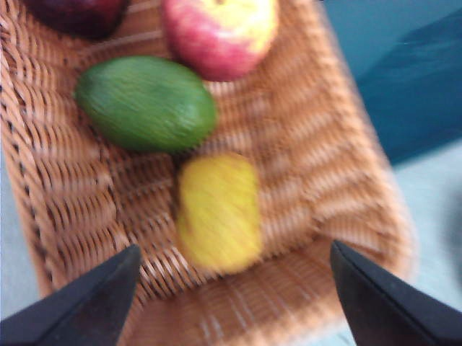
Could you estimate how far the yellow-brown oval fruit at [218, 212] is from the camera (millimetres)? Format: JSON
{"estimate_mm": 184}

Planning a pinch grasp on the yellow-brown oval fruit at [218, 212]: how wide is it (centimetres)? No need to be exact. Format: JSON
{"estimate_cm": 5}

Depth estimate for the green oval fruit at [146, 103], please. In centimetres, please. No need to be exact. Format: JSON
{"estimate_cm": 18}

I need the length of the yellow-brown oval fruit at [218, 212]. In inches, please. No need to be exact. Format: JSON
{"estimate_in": 3}

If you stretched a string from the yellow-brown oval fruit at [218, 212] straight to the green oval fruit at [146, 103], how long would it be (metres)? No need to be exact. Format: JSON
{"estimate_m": 0.07}

